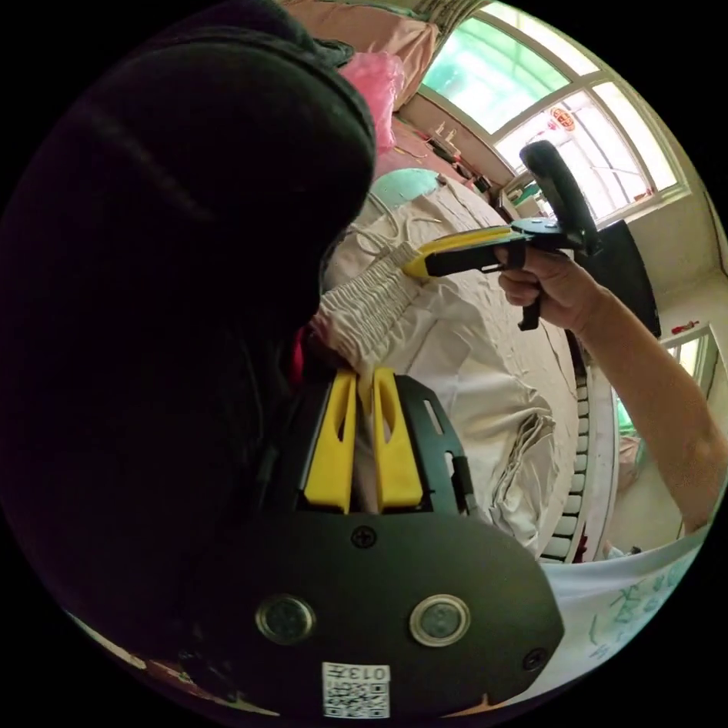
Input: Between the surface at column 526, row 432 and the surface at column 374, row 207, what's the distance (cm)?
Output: Around 48.9 centimetres
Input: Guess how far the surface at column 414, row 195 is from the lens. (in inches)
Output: Around 14.6 inches
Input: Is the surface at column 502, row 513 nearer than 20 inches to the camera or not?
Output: Yes
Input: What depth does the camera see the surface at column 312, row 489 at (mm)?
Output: Around 62 millimetres
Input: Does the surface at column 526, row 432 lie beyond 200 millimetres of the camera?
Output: Yes
